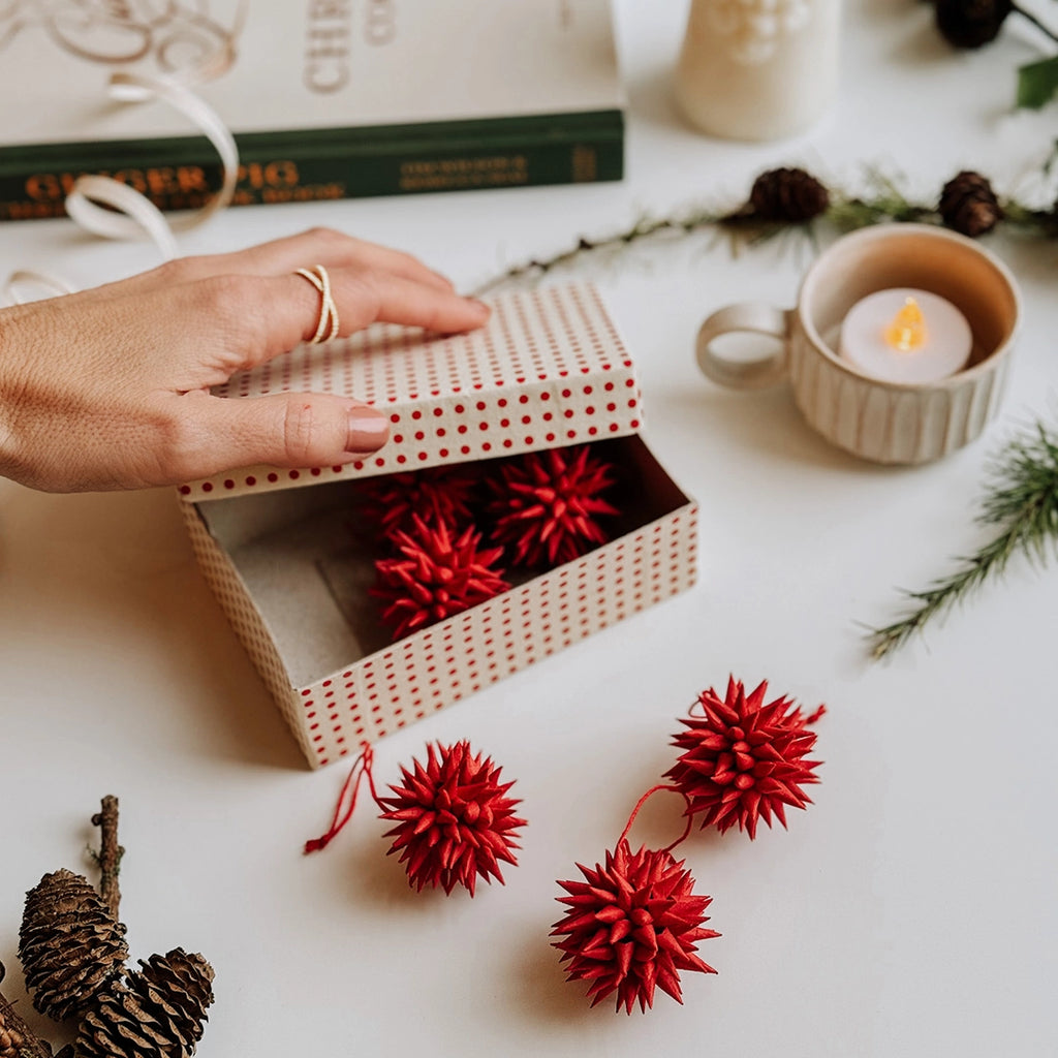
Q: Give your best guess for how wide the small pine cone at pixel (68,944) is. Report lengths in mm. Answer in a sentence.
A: The small pine cone at pixel (68,944) has a width of 28 millimetres.
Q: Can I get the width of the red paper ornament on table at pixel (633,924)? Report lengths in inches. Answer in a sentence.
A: The span of the red paper ornament on table at pixel (633,924) from edge to edge is 1.6 inches.
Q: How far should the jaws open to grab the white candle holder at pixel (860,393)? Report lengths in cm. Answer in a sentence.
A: The real-world width of the white candle holder at pixel (860,393) is close to 9.8 centimetres.
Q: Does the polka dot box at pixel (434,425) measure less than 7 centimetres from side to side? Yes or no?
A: no
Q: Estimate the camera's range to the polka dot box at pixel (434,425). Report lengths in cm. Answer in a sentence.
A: The depth of the polka dot box at pixel (434,425) is 55.9 centimetres.
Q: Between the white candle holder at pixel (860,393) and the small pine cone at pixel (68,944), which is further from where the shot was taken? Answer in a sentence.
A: Ranking the small pine cone at pixel (68,944) and the white candle holder at pixel (860,393) by depth, the farther comes out as the white candle holder.
